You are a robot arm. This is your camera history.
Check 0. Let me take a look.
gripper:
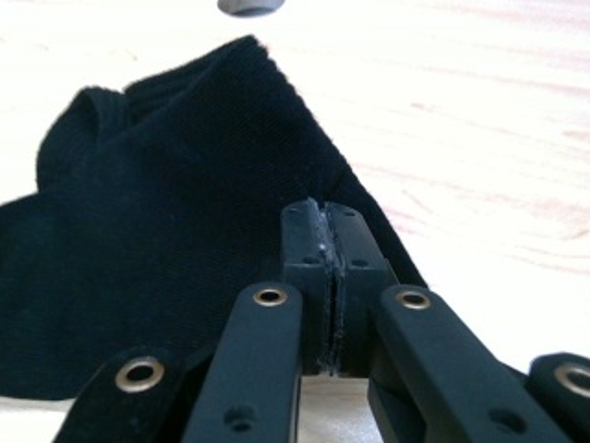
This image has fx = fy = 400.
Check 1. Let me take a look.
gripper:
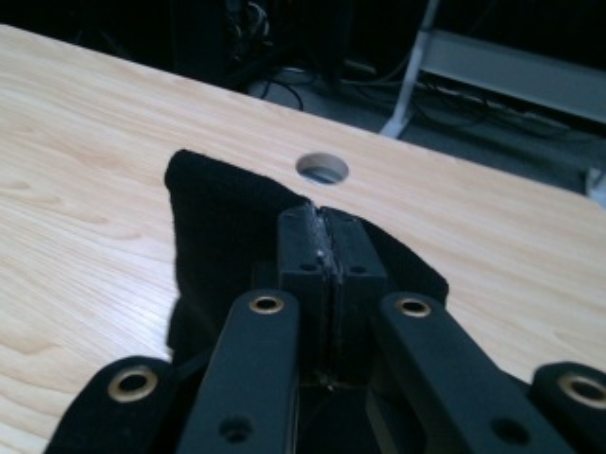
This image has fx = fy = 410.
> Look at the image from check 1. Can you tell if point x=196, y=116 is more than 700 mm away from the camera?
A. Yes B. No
B
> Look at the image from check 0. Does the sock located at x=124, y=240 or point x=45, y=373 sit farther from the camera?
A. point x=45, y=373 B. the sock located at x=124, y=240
B
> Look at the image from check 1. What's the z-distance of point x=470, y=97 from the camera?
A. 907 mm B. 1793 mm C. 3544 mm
B
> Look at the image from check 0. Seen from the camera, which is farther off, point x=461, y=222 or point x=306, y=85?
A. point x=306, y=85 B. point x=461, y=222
A
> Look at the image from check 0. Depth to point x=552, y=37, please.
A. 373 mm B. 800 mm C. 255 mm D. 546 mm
C
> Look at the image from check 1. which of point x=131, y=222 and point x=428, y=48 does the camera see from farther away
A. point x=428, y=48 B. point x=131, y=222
A
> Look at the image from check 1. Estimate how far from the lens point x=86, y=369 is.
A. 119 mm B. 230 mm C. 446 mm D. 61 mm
B
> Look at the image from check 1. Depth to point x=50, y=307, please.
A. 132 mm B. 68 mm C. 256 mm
C
